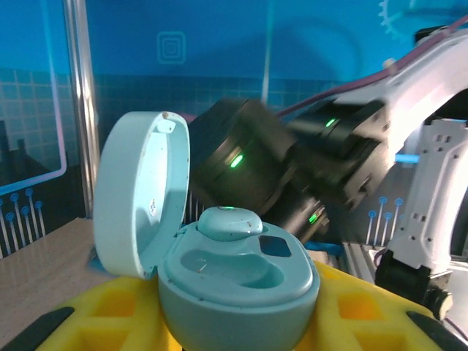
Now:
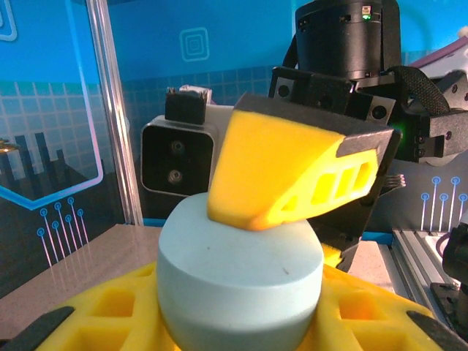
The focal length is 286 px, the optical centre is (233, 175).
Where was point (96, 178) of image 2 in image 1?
[58, 170]
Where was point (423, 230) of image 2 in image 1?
[368, 244]
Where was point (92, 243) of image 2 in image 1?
[48, 236]
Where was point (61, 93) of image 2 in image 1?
[27, 82]
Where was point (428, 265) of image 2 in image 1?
[367, 276]
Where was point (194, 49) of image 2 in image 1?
[171, 52]
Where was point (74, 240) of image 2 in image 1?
[30, 232]
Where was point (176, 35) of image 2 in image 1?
[153, 36]
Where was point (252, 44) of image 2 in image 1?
[227, 55]
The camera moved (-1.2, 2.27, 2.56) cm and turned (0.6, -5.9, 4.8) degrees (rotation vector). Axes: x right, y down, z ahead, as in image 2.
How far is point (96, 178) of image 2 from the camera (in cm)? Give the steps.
Same point in image 1: (58, 170)
Lens distortion: small
With the camera's turn undone = (58, 170) rotated by (-0.6, 5.9, -4.8) degrees = (96, 186)
Shift in y = 186 − 178 = 8 px, too small to triangulate
Depth by eye ≈ 76.5 cm
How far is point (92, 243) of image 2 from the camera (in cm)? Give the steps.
Same point in image 1: (48, 236)
Lens distortion: small
With the camera's turn undone = (48, 236) rotated by (-0.6, 5.9, -4.8) degrees = (92, 249)
Shift in y = 249 − 243 = 6 px, too small to triangulate
Depth by eye ≈ 73.4 cm
